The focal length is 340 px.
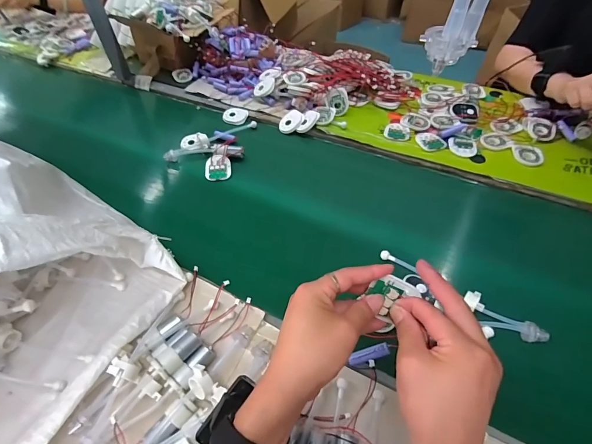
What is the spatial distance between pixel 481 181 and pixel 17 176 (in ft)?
2.383

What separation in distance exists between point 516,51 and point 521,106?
0.186m

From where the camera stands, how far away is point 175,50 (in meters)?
0.908

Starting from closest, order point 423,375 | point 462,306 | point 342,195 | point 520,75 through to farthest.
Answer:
point 423,375, point 462,306, point 342,195, point 520,75

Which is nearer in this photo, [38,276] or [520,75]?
[38,276]

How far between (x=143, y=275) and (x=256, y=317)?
0.626 feet

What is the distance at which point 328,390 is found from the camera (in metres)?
0.396

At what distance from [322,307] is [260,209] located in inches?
15.61

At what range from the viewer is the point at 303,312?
302 millimetres

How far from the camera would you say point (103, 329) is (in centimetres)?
46.0

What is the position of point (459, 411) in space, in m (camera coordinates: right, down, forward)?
(0.119, 0.139, 0.258)

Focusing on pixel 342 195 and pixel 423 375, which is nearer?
pixel 423 375

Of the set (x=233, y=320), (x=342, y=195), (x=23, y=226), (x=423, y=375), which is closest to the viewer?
(x=423, y=375)

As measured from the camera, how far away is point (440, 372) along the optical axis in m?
0.268

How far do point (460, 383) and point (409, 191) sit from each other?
463 mm

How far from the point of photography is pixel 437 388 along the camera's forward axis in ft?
0.869

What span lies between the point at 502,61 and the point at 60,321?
3.617 ft

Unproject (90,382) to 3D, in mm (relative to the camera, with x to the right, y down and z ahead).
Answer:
(-233, 181, 368)

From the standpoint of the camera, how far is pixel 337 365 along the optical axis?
28.5cm

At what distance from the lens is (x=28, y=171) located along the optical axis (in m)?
0.416

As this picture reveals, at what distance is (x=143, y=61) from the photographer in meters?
0.968

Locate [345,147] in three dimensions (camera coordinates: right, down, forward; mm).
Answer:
(103, -157, 725)
